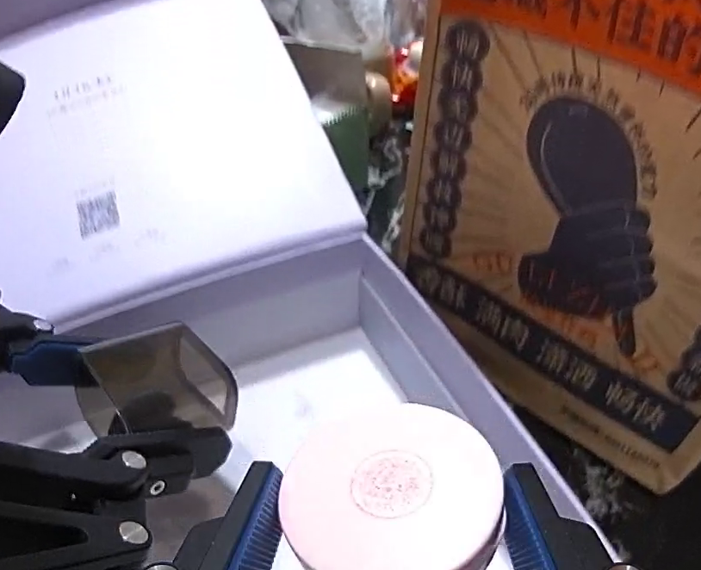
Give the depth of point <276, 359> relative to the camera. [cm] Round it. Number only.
25
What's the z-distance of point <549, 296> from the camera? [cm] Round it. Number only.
19
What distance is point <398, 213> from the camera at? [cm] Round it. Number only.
34
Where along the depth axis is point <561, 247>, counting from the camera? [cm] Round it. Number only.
17
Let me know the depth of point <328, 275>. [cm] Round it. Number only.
23
